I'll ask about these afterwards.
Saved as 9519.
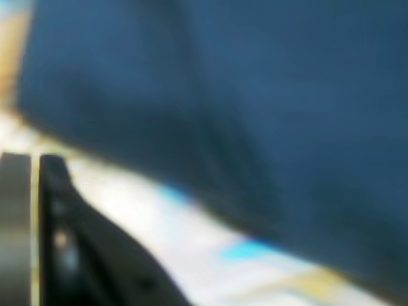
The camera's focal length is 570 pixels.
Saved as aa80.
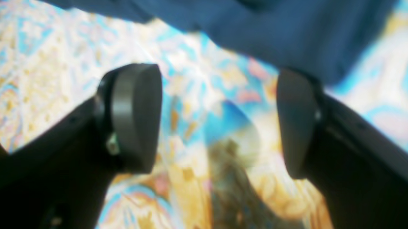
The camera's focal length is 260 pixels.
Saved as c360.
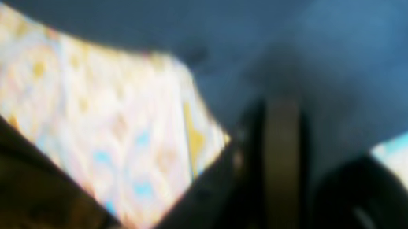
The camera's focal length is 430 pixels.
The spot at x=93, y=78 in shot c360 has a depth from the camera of 300 mm.
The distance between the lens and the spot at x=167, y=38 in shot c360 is 246 mm.
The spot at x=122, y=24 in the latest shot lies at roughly 270 mm from the camera.
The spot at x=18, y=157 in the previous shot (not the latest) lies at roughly 66 mm from the camera.
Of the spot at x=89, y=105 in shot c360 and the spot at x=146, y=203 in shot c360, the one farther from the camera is the spot at x=89, y=105 in shot c360.
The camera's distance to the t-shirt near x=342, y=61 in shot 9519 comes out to 187 mm.
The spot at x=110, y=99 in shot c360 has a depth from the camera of 285 mm.
